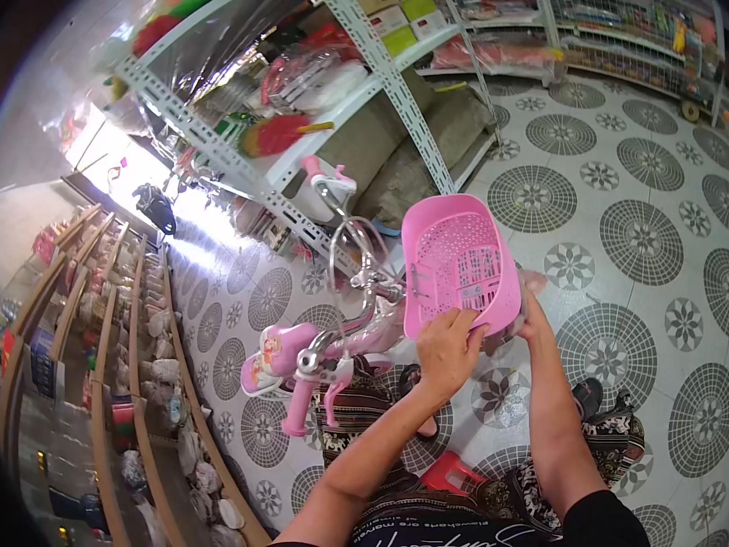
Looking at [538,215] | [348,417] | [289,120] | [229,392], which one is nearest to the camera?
[348,417]

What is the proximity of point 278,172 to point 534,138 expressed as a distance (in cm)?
124.1

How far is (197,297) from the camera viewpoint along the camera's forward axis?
218.5 centimetres

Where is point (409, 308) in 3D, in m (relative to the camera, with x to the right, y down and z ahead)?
(0.076, 0.058, 0.466)

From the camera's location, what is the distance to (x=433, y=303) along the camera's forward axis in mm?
506

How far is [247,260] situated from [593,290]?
6.660 feet

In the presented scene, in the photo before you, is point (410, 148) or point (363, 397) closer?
point (363, 397)

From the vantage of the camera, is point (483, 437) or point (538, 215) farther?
point (538, 215)

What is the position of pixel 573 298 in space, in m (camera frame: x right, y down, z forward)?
(0.667, 0.070, 0.714)

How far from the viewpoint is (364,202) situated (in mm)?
950

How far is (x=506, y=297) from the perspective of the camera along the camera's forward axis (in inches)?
17.99

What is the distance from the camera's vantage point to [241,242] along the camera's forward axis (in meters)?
2.27

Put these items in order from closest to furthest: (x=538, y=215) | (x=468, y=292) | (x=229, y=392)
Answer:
(x=468, y=292) → (x=538, y=215) → (x=229, y=392)

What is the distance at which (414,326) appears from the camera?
450 mm

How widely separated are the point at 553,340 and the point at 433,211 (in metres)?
0.32

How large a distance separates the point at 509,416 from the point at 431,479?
32.8 centimetres

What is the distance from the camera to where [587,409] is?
1.678 ft

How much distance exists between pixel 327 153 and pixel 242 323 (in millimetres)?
1205

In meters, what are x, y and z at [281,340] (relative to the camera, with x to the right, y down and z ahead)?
(-0.207, 0.160, 0.653)

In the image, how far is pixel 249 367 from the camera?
0.80 m

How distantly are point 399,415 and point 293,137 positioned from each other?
0.68 metres

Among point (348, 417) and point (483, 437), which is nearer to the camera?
point (348, 417)

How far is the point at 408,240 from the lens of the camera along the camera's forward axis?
51.6 centimetres
